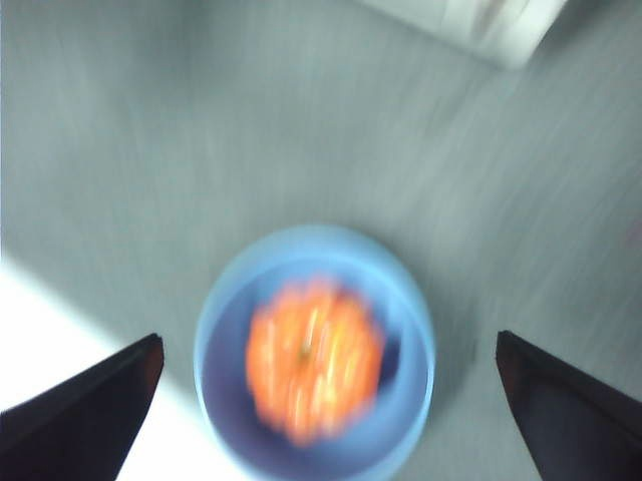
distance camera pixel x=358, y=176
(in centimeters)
That's 33.0 centimeters.
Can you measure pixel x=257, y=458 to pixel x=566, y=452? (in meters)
Around 0.198 meters, point to point.
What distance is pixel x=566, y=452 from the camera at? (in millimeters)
It's about 92 millimeters away.
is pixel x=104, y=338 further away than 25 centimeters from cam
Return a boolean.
true
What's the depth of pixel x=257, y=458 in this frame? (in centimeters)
Around 25.1 centimeters.
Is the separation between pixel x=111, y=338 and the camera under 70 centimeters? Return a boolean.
true
